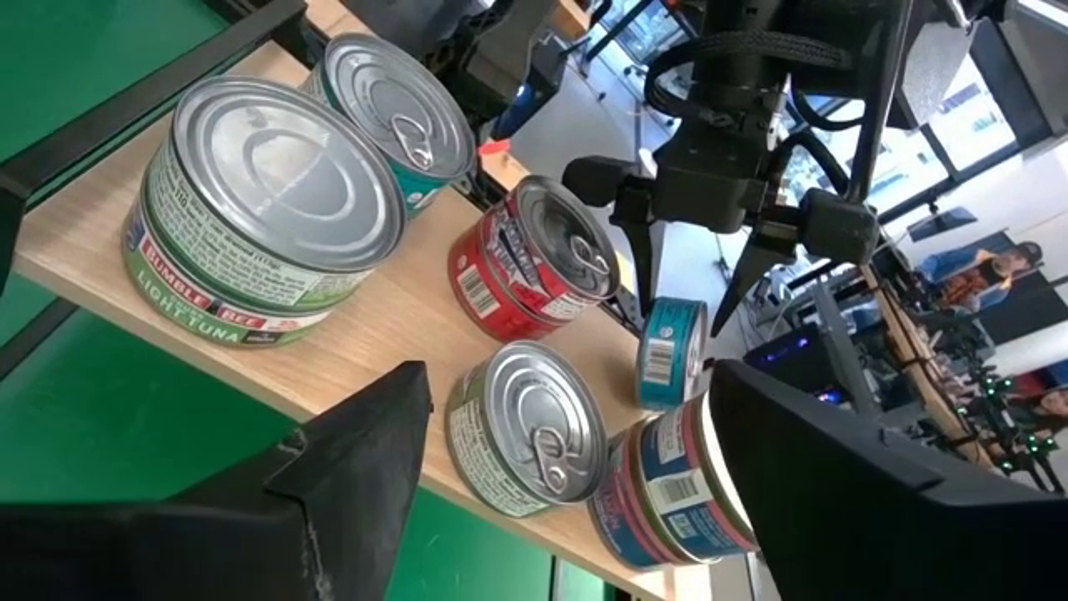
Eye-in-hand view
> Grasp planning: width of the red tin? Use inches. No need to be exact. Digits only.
3
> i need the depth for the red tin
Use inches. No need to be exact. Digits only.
12
